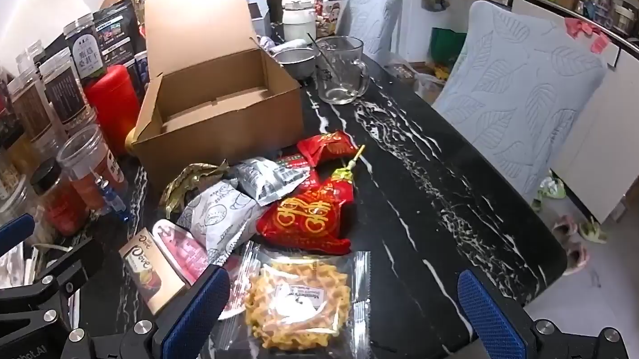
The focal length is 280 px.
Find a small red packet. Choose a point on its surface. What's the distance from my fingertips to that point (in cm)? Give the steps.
Where the fingertips would meet: at (347, 261), depth ≈ 12.9 cm
Small red packet: at (333, 145), depth ≈ 35.8 cm
Forward = object depth − fingertip depth = 35.8 − 12.9 = 22.9 cm
Right of the fingertips ≈ -1.6 cm
Down from the fingertips ≈ -8.8 cm
Distance = √(forward² + right² + down²) = √(22.9² + (-1.6)² + (-8.8)²) = 24.6 cm
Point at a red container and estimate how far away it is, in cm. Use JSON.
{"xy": [113, 97], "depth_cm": 32.3}
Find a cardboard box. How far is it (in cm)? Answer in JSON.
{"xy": [218, 99], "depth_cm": 50.9}
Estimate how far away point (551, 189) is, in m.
1.300
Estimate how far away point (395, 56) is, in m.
2.091
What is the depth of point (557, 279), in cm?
24.7
